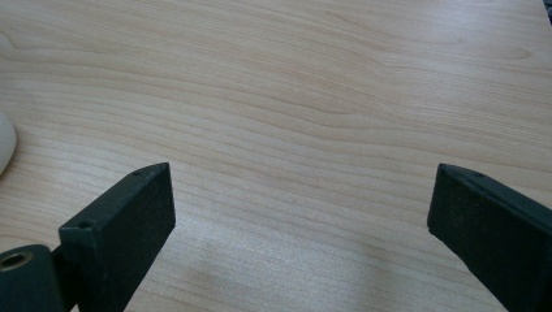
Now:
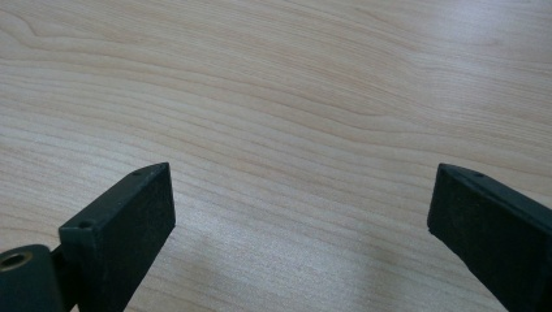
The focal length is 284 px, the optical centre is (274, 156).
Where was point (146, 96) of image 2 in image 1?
[123, 103]
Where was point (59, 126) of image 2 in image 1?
[38, 135]
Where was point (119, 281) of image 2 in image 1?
on the gripper
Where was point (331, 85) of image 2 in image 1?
[302, 86]
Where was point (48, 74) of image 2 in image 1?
[28, 85]
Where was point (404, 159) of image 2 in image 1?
[370, 153]
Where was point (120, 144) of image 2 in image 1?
[98, 150]
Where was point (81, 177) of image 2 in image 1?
[59, 183]
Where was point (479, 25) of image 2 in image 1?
[445, 24]
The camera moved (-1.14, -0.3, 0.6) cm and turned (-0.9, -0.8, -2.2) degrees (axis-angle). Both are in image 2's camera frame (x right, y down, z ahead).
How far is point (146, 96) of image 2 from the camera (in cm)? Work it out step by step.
In image 1: (123, 103)
Lens distortion: small
Corrected for the turn = (123, 103) rotated by (0.9, 0.8, 2.2) degrees = (130, 93)
Parallax in x = 130 - 146 = -16 px
Pixels from centre = 130 - 274 = -144 px
Depth = (focal length * move right - pixels from centre * move ahead) / parallax = (284 * (-1.14) - (-144) * 0.6) / (-16) = (-323.76 - (-86.4)) / (-16) = -237.36 / (-16) = 14.8 cm
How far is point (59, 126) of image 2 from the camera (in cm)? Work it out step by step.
In image 1: (38, 135)
Lens distortion: small
Corrected for the turn = (38, 135) rotated by (0.9, 0.8, 2.2) degrees = (45, 122)
Parallax in x = 45 - 59 = -14 px
Pixels from centre = 45 - 274 = -229 px
Depth = (focal length * move right - pixels from centre * move ahead) / parallax = (284 * (-1.14) - (-229) * 0.6) / (-14) = (-323.76 - (-137.4)) / (-14) = -186.36 / (-14) = 13.3 cm
